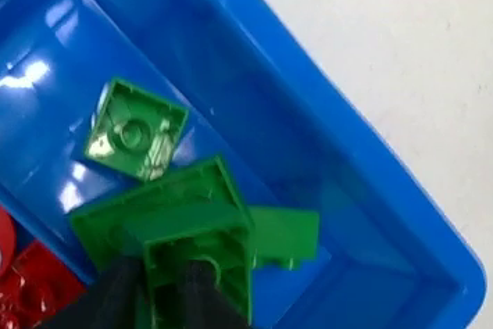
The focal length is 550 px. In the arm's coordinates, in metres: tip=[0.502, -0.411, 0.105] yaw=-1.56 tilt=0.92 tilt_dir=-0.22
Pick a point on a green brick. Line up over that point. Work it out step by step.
Green brick: at (135, 135)
Spot straight below the gripper: (158, 270)
Error right in the picture ≈ 0.005 m (measured in the arm's xy plane; from this camera angle, the point appears left of the landing spot)
Error up in the picture ≈ 0.045 m
Picture right, in the arm's axes = (cos(yaw), sin(yaw)) = (cos(-1.56), sin(-1.56)) = (0.011, -1.000)
Picture up, in the arm's axes = (-sin(yaw), cos(yaw)) = (1.000, 0.011)
Move = error right × picture right + error up × picture up = 0.005 × (0.011, -1.000) + 0.045 × (1.000, 0.011) = (0.045, -0.005) m
New position = tip + move = (0.502, -0.411) + (0.045, -0.005) = (0.547, -0.416) m
Distance to move = √(0.045² + (-0.005)²) = 0.045 m
Already lined up (within 0.02 m)? 0.045 ≥ 0.02, so no
